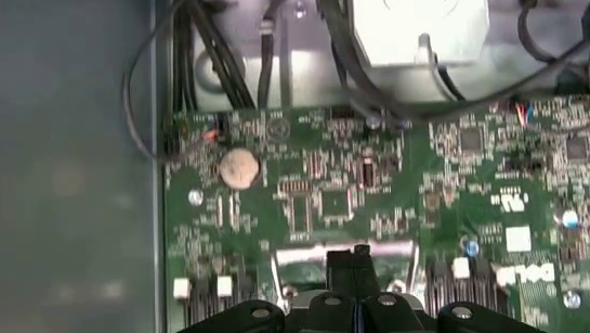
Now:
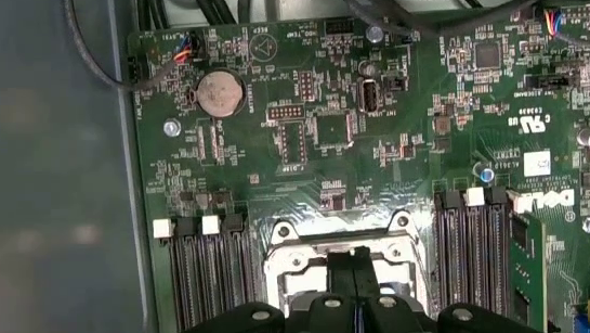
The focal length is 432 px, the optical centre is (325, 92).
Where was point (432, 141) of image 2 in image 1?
[423, 216]
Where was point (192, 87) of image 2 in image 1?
[215, 161]
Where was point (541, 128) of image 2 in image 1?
[521, 207]
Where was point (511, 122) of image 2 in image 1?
[493, 200]
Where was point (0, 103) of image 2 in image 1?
[77, 173]
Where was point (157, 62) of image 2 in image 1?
[187, 139]
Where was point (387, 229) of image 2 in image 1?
hidden
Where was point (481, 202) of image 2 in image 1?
[467, 273]
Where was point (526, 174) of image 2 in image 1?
[509, 248]
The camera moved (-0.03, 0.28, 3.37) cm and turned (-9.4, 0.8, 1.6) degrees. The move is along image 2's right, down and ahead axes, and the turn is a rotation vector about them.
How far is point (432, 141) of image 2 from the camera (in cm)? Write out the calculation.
Match in image 1: (423, 216)
Lens distortion: small
Corrected for the turn = (423, 216) rotated by (9.4, -0.8, -1.6) degrees = (416, 139)
Disparity in x = 416 - 432 = -16 px
Pixels from centre = 416 - 325 = 91 px
Depth = (focal length * move right - pixels from centre * move ahead) / disparity = (432 * (-0.03) - 91 * 3.37) / (-16) = (-12.96 - 306.67) / (-16) = -319.63 / (-16) = 20.0 cm
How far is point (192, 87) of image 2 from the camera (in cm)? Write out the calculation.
Match in image 1: (215, 161)
Lens distortion: small
Corrected for the turn = (215, 161) rotated by (9.4, -0.8, -1.6) degrees = (211, 93)
Disparity in x = 211 - 192 = 19 px
Pixels from centre = 211 - 325 = -114 px
Depth = (focal length * move right - pixels from centre * move ahead) / disparity = (432 * (-0.03) - (-114) * 3.37) / 19 = (-12.96 - (-384.18)) / 19 = 371.22 / 19 = 19.5 cm
